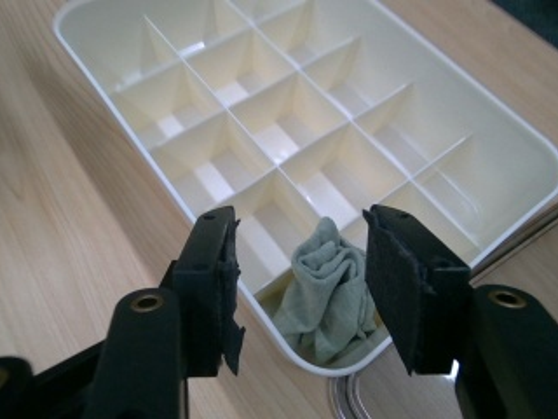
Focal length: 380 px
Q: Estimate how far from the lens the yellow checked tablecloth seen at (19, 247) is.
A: Not in frame
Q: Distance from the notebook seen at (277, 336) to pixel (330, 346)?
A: Not in the image
